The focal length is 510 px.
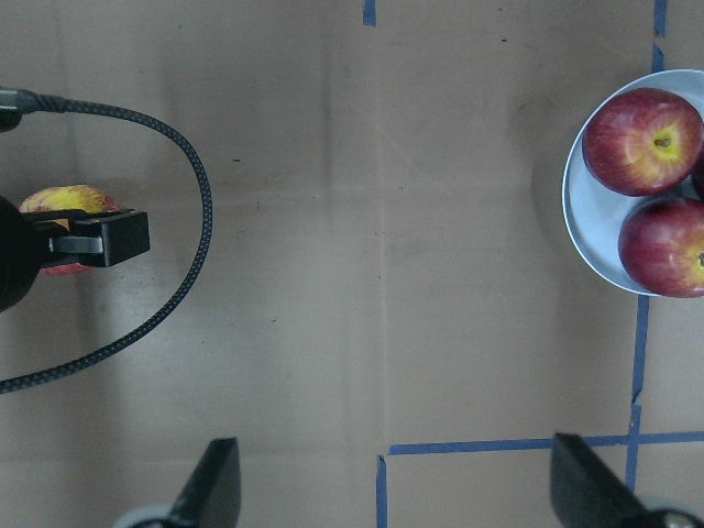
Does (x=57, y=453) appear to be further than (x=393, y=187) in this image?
Yes

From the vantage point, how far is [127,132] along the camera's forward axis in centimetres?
42.1

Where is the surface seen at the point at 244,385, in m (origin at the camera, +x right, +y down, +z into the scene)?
(-0.098, 0.109, 0.463)

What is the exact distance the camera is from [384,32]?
40.9cm

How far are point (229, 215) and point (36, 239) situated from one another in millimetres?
182

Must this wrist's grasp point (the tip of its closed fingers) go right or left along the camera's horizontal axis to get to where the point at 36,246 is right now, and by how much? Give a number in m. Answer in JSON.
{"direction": "left", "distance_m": 0.177}

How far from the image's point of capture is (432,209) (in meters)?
0.44

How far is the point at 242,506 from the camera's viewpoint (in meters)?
0.49

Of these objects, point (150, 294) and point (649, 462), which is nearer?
point (150, 294)

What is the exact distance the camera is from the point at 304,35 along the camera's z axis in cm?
40.9

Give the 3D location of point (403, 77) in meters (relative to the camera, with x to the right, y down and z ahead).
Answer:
(0.041, -0.153, 0.416)

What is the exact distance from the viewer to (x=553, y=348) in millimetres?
460

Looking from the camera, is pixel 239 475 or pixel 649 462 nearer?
pixel 239 475

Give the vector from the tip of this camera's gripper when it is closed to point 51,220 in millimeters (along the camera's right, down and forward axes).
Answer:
(-185, -84, 131)

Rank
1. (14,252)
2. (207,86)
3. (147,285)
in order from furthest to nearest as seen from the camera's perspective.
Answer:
(147,285) > (207,86) > (14,252)

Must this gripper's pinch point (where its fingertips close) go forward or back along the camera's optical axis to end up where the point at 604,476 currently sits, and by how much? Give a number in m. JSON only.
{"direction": "back", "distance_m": 0.042}

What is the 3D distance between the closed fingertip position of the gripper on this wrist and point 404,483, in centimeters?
35.7

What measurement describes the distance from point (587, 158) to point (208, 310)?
1.107ft

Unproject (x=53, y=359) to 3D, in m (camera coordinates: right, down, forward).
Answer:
(-0.269, 0.084, 0.456)

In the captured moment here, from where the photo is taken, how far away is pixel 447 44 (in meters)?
0.41

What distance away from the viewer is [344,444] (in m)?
0.47

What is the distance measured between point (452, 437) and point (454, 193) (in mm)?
225

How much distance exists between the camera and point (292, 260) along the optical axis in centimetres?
44.3

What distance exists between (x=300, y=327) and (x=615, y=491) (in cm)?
35.7

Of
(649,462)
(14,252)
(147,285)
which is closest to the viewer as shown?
(14,252)

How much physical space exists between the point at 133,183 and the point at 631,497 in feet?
1.38

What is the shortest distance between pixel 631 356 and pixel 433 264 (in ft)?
0.66
